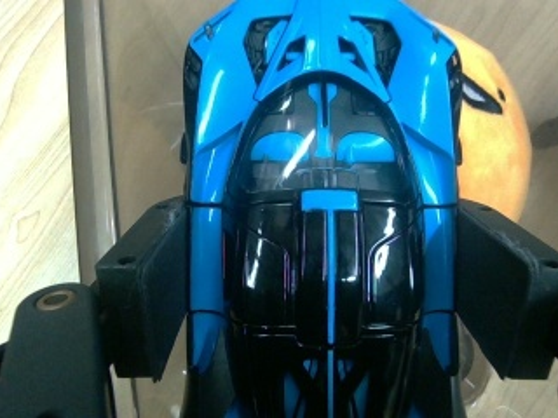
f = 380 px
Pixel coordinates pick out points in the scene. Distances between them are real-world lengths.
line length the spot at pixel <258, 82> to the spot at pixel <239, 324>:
5 centimetres
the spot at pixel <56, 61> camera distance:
24 centimetres
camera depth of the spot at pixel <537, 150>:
22 centimetres
